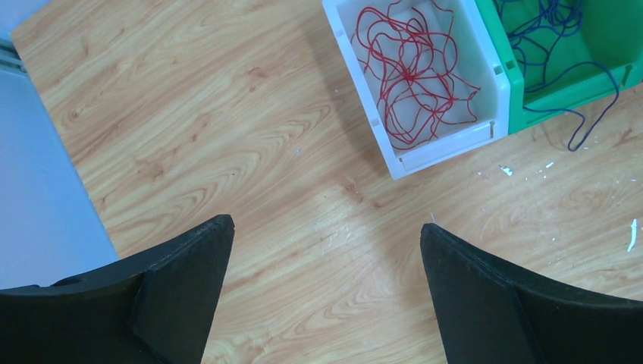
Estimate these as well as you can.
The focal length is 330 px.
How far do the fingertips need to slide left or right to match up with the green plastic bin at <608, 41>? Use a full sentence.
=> The lateral shift required before the jaws line up with the green plastic bin at <608, 41> is 25.8 cm to the right.
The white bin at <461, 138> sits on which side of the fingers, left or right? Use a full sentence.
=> In this image, the white bin at <461, 138> sits on the gripper's right.
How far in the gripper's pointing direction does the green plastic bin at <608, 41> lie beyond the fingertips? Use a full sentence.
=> Along where the gripper points, the separation between its tips and the green plastic bin at <608, 41> is 21.9 cm.
